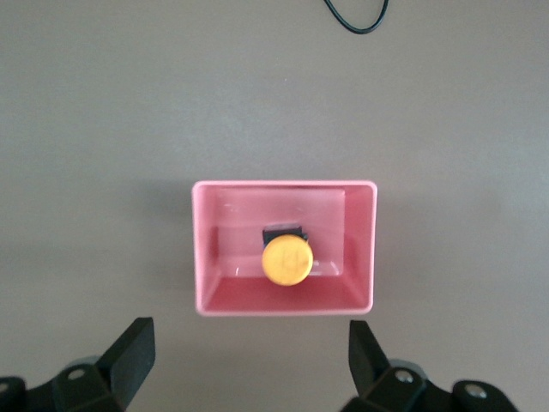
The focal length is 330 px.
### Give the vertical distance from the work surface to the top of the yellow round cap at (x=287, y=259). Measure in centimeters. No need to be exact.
8 cm

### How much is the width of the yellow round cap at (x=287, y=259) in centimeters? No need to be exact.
4 cm

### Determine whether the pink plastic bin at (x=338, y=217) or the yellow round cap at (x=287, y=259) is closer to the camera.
the yellow round cap

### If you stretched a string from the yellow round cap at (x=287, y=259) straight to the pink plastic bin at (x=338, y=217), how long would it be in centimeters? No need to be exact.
10 cm

